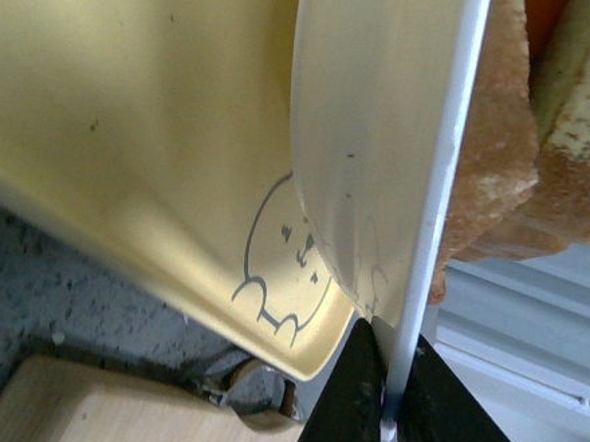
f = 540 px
Tell me how far into the scene the spot at (223, 431) sits, measured from the camera. -> Seen from the camera, the spot at (223, 431) lies at a depth of 159 mm.
is the spot at (204, 269) more distant from the lens than the spot at (398, 425)
Write 1 for yes and 0 for no. -> 1
Need to know if the spot at (217, 237) is further from the camera than the spot at (514, 289). Write 1 for yes and 0 for no. -> 0
In the actual world, the spot at (181, 303) is how far from the spot at (254, 75)? -> Measured point to point, the spot at (181, 303) and the spot at (254, 75) are 55 mm apart.
Tell me the distance between the spot at (217, 237) and the spot at (514, 289). -> In the real scene, the spot at (217, 237) and the spot at (514, 289) are separated by 793 mm, point to point.
Is the spot at (254, 75) at less than 100 mm from the camera? Write 1 for yes and 0 for no. -> 0
how far away is the spot at (223, 431) from the spot at (398, 425) -> Straight-line distance, the spot at (398, 425) to the spot at (223, 431): 93 mm.
How far away from the viewer does the spot at (181, 303) sit? -> From where the picture was taken, the spot at (181, 303) is about 122 mm away.
